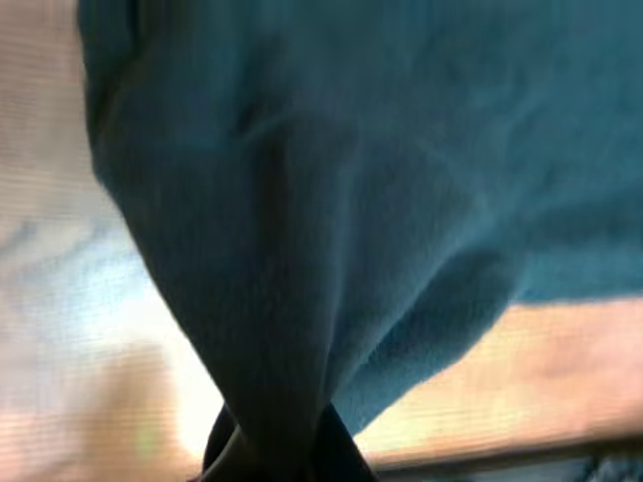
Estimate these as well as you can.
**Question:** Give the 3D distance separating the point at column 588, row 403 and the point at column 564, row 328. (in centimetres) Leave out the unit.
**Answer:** 11.5

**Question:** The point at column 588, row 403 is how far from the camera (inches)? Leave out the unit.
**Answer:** 15.9

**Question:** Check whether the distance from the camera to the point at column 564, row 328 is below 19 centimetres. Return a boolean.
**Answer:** False

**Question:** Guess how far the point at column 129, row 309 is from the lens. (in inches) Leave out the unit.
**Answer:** 8.8

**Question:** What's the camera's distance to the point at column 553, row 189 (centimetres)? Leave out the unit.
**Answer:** 26.9

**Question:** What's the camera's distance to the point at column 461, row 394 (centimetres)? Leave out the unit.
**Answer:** 34.2

